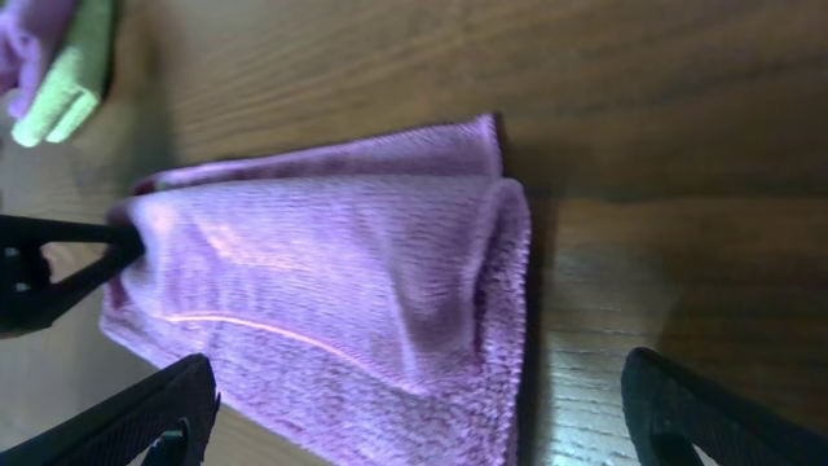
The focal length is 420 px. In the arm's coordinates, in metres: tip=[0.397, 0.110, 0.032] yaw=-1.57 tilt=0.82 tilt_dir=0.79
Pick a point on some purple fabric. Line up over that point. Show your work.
Purple fabric: pixel (329, 272)
Going straight down, the gripper lands at: (486, 360)
Gap right in the picture ≈ -0.059 m
Gap up in the picture ≈ 0.026 m
Picture right, in the arm's axes = (cos(yaw), sin(yaw)) = (cos(-1.57), sin(-1.57)) = (0.001, -1.000)
Picture up, in the arm's axes = (-sin(yaw), cos(yaw)) = (1.000, 0.001)
Move = gap right × picture right + gap up × picture up = -0.059 × (0.001, -1.000) + 0.026 × (1.000, 0.001) = (0.026, 0.059) m
Goal = tip + move = (0.397, 0.110) + (0.026, 0.059) = (0.423, 0.169) m
Length of the move = √(0.026² + 0.059²) = 0.064 m
Already lined up (within 0.02 m)? 0.064 ≥ 0.02, so no
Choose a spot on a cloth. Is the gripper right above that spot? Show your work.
Cloth: pixel (70, 92)
Going straight down, the gripper lands at: (486, 360)
Gap right in the picture ≈ -0.373 m
Gap up in the picture ≈ 0.178 m
Picture right, in the arm's axes = (cos(yaw), sin(yaw)) = (cos(-1.57), sin(-1.57)) = (0.001, -1.000)
Picture up, in the arm's axes = (-sin(yaw), cos(yaw)) = (1.000, 0.001)
Move = gap right × picture right + gap up × picture up = -0.373 × (0.001, -1.000) + 0.178 × (1.000, 0.001) = (0.178, 0.373) m
Goal = tip + move = (0.397, 0.110) + (0.178, 0.373) = (0.575, 0.483) m
Length of the move = √(0.178² + 0.373²) = 0.413 m
Lined up (within 0.02 m)? 0.413 ≥ 0.02, so no
